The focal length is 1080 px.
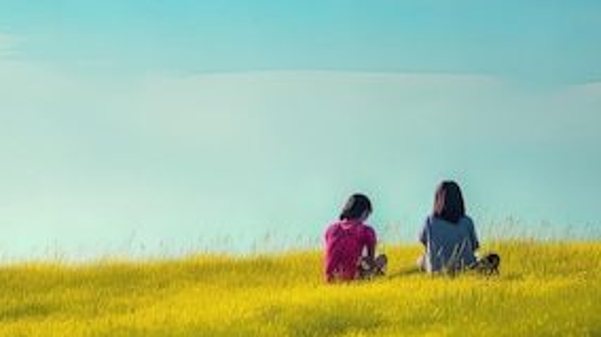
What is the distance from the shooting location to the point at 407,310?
14670mm

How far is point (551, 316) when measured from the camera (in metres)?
13.4

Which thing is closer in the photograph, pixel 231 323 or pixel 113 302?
pixel 231 323

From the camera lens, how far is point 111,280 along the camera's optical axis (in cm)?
2210

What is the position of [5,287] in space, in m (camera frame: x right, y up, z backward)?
(-6.07, -2.44, -21.89)

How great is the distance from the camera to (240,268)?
22.9 metres

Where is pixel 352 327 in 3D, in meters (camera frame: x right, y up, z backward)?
(0.69, -2.13, -14.49)

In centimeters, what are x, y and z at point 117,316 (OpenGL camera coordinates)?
(-289, -234, -1687)

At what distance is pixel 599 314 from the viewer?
43.5ft

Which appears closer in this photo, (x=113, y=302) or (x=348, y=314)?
(x=348, y=314)

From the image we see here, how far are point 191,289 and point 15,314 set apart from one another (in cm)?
324

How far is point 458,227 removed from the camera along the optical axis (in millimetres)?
17940

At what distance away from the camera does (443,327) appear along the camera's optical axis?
13.3 m

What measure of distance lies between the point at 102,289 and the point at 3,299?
6.31 feet

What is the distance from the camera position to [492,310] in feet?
46.7

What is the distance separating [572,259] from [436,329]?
8650mm

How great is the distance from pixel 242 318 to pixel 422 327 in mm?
2922

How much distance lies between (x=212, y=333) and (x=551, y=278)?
6.27m

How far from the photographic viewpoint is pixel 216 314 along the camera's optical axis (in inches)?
622

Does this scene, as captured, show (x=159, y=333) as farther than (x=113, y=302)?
No

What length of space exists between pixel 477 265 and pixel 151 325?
19.2 feet
